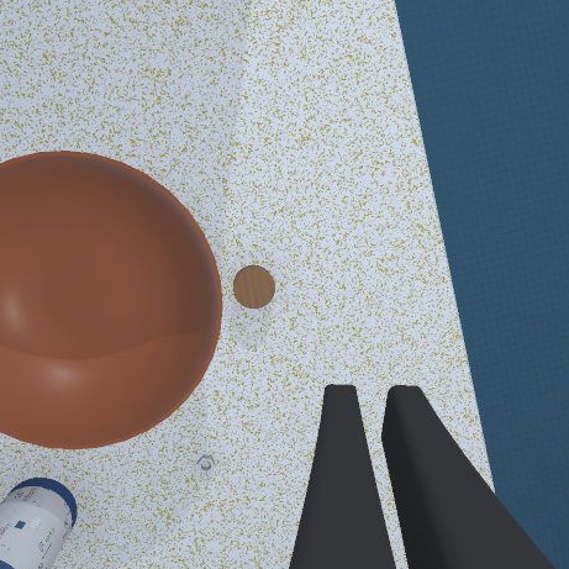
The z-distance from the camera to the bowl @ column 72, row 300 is 417 millimetres.
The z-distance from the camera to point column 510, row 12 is 1123 millimetres.
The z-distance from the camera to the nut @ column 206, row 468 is 444 millimetres.
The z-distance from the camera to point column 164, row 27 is 405 millimetres.
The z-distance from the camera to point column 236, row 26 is 409 millimetres.
